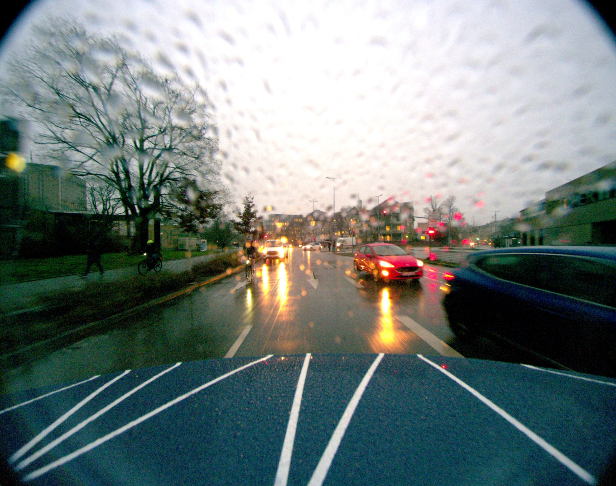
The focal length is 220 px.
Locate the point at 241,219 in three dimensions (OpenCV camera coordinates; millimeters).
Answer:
(-6616, -2555, 21122)

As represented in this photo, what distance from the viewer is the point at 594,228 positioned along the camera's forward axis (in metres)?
19.7

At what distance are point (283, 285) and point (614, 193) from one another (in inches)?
1075

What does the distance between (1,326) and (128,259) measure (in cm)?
1643

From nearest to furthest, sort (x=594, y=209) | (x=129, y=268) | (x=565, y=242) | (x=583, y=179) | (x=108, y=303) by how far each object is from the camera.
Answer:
1. (x=108, y=303)
2. (x=129, y=268)
3. (x=594, y=209)
4. (x=583, y=179)
5. (x=565, y=242)

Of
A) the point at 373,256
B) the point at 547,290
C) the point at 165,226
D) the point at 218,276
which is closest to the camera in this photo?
the point at 547,290

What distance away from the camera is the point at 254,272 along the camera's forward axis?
34.7ft

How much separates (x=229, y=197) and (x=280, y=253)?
9651mm

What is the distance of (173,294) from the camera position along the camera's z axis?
289 inches

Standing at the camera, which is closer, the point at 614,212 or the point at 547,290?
the point at 547,290

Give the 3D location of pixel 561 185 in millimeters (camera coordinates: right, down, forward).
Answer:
(28424, -6730, 24351)

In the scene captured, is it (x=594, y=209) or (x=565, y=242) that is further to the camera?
(x=565, y=242)

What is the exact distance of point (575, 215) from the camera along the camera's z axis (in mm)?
21919

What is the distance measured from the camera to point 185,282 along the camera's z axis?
8026mm

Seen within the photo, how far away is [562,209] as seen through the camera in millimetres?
24133

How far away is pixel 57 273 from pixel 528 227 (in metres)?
51.0

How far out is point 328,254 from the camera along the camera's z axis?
27061 millimetres

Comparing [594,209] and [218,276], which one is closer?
[218,276]

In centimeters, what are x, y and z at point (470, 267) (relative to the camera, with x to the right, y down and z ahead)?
(245, 34, 328)

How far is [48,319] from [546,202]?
1690 inches

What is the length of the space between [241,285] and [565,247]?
33685mm

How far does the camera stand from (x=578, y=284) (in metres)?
1.99

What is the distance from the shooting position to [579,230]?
70.4ft
